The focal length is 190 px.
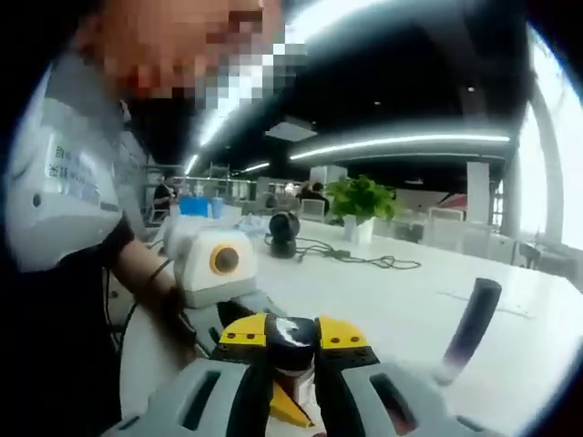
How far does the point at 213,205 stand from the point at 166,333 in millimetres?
1249

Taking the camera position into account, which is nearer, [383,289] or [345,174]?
[383,289]

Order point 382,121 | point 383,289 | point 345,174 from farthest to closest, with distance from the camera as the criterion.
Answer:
point 345,174 > point 382,121 > point 383,289

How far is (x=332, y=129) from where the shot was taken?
3618 mm

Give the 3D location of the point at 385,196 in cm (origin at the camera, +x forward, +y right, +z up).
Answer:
(77.4, 36.8, 12.1)

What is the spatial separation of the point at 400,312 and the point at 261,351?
0.309 meters

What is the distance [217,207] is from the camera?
130.2 centimetres

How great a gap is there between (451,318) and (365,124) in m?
3.682

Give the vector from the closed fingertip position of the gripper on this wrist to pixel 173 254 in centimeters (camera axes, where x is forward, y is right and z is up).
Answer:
(2.1, -12.8, 2.7)

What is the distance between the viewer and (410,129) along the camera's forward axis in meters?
2.866

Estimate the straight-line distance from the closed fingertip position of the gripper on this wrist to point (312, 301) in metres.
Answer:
0.218

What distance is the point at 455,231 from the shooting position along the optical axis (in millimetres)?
1031

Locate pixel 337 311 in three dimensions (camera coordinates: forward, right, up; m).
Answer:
(0.297, 0.062, -0.147)

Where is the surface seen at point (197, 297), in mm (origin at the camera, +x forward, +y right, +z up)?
(140, -89, -63)

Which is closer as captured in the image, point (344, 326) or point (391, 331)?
point (344, 326)

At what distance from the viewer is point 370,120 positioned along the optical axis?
9.743 feet

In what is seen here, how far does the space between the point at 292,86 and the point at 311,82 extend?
296mm

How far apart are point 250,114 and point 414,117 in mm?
2996

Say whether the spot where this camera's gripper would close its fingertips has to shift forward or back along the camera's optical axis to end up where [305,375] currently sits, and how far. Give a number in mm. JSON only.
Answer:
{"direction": "back", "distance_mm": 44}

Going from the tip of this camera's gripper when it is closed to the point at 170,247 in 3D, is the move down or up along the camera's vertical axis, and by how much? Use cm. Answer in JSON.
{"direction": "up", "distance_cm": 3.4}

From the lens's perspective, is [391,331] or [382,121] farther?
[382,121]

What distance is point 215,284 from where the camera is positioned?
0.500 ft

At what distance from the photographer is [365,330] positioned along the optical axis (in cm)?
24.0

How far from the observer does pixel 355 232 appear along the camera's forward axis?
2.791 feet

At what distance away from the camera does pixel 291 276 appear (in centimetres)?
44.0

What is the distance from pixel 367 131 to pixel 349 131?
0.383 m

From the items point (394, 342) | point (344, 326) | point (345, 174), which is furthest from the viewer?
point (345, 174)
